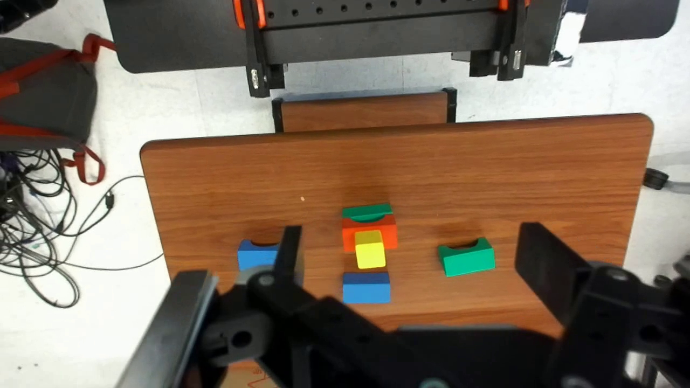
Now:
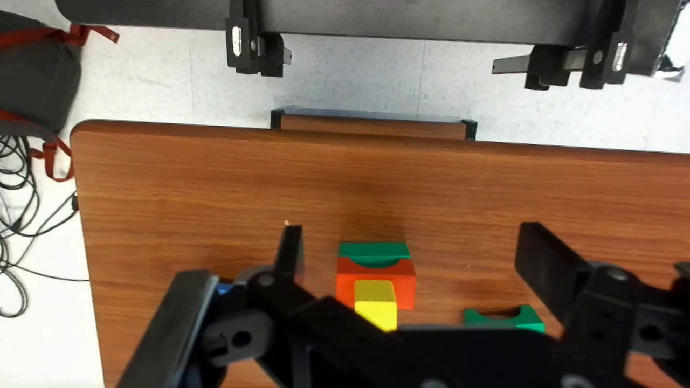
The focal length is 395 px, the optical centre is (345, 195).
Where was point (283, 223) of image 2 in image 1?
[299, 199]
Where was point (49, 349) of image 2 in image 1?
[103, 332]
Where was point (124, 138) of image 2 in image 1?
[179, 151]
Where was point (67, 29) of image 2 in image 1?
[80, 48]
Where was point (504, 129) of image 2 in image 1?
[482, 92]
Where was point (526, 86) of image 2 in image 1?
[470, 75]
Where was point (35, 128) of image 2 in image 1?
[66, 140]
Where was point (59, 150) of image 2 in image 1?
[88, 157]
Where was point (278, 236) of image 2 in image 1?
[298, 209]
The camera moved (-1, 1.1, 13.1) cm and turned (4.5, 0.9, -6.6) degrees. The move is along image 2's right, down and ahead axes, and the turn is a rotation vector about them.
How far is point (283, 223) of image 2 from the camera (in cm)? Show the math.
Match in image 1: (299, 199)
Lens distortion: small
Corrected for the turn = (299, 199) rotated by (-4.5, -0.9, 6.6) degrees = (291, 224)
Disparity in x = 291 - 283 = 8 px, too small to triangulate
Depth ≈ 34.9 cm
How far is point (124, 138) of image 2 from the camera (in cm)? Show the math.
Match in image 1: (179, 151)
Lens distortion: small
Corrected for the turn = (179, 151) rotated by (-4.5, -0.9, 6.6) degrees = (177, 163)
Disparity in x = 177 - 124 = 53 px
Pixels from centre = 177 - 345 = -168 px
Depth = (focal length × move right - pixels from centre × move ahead) / disparity = (395 × (-1) - (-168) × 13.1) / 53 = (-395 - (-2200.8)) / 53 = 1805.8 / 53 = 34.1 cm
